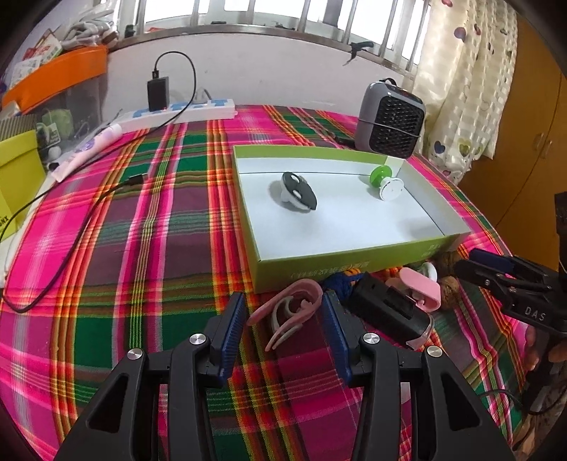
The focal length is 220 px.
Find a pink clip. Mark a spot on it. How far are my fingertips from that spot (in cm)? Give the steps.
Where the fingertips would meet: pixel (283, 298), depth ≈ 13.1 cm
Pink clip: pixel (306, 288), depth ≈ 12.8 cm
Ahead = object depth - fingertip depth = 12.8 - 13.1 = -0.3 cm
Right of the fingertips ≈ 1.4 cm
Down from the fingertips ≈ -0.6 cm
Total distance = sqrt(ahead^2 + right^2 + down^2) = sqrt((-0.3)^2 + 1.4^2 + (-0.6)^2) = 1.6 cm
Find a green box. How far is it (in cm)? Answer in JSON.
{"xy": [353, 229], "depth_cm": 19.6}
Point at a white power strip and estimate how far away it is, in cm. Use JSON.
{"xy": [215, 109], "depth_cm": 33.3}
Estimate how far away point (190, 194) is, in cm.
19.5
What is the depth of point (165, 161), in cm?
23.2
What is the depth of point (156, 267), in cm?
13.9
